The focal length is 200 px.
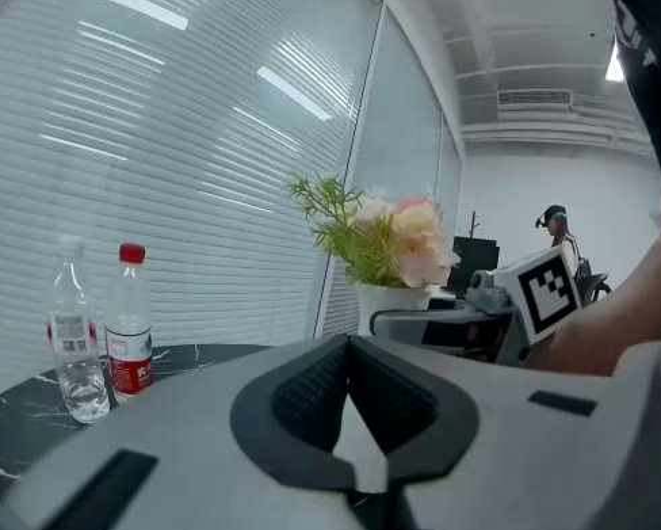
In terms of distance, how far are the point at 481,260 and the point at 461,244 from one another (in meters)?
0.211

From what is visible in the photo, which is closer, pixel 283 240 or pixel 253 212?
pixel 253 212

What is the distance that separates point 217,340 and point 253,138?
53.1cm

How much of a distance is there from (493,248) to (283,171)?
1.607 m

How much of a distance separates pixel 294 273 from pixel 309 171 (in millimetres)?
320

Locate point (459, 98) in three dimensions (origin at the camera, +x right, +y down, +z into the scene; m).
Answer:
(1.680, -2.140, 1.827)

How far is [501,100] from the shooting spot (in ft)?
4.513

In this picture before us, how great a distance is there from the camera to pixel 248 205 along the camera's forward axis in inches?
19.15

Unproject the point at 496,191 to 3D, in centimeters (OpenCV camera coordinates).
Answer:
(216.0, -89.9, 206.4)

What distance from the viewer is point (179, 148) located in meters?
0.339

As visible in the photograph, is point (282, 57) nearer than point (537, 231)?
Yes

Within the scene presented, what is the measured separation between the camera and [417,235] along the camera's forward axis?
141mm

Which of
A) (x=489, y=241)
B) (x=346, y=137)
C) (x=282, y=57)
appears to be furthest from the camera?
(x=489, y=241)

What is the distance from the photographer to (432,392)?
0.215ft

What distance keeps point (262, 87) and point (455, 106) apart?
2509 mm

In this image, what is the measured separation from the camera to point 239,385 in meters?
0.072

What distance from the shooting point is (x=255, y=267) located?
0.543m

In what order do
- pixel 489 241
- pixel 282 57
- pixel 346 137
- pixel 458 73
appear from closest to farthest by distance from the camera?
pixel 282 57, pixel 346 137, pixel 489 241, pixel 458 73

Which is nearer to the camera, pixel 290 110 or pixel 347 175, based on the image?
pixel 290 110

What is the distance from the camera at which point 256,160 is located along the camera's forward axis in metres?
0.467

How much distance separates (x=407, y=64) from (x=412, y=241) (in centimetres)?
144.5

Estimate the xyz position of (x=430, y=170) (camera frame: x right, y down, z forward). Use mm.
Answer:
(741, -696, 1309)

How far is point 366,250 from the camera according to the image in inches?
6.45
